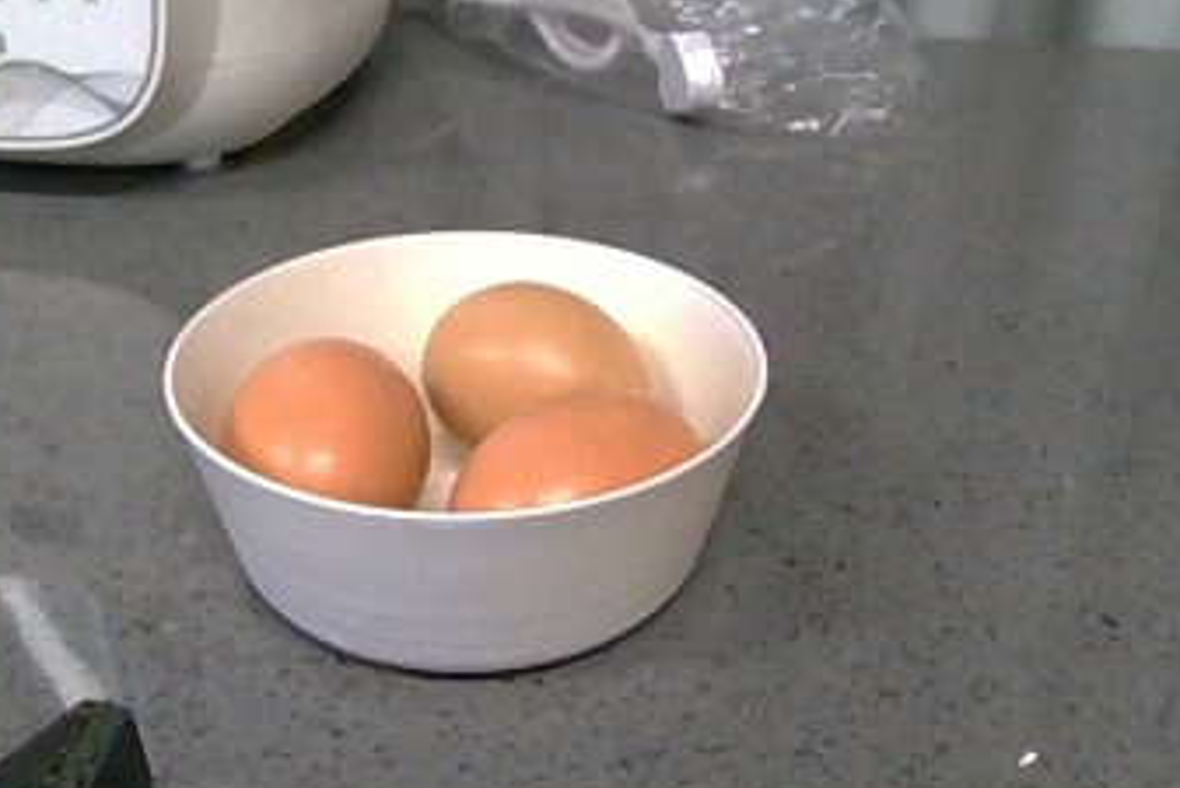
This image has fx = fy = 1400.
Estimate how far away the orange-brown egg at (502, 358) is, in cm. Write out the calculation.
Real span ~ 4.4 cm
Edge pixels: (426, 382), (617, 324)
Apparent span = sqrt((617 - 426)**2 + (382 - 324)**2) = 200 px
Distance = focal length * real span / apparent span = 1400 * 4.4 / 200 = 30.8 cm
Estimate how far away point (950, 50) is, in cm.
67.3
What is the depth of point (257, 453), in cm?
27.3
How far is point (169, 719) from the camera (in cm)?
25.8
